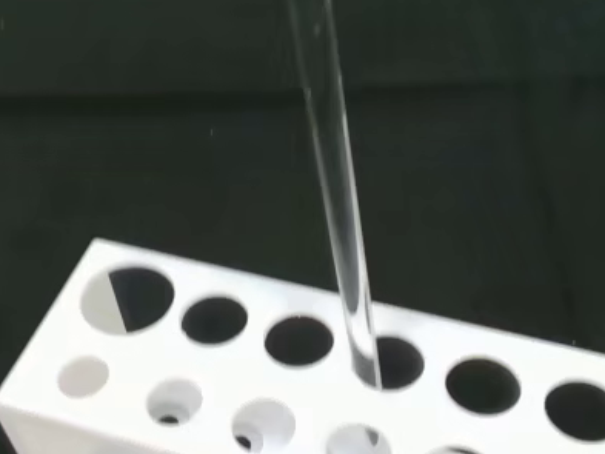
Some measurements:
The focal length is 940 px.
Less than 0.3 m from the camera: is that where the surface at (245, 145) is? (Y/N)
N.
Need depth of the white test tube rack seen at (279, 430) from the camera. In m, please.
0.294
So how far away from us is the surface at (88, 11) in this picture? In m, please.
0.567
Give me the range from the camera to the surface at (494, 179). In m, please.
0.459
What's the range from the camera to the surface at (100, 190)? In m, please.
0.463
is the surface at (445, 148) closer than 0.6 m to the camera
(Y/N)
Y.
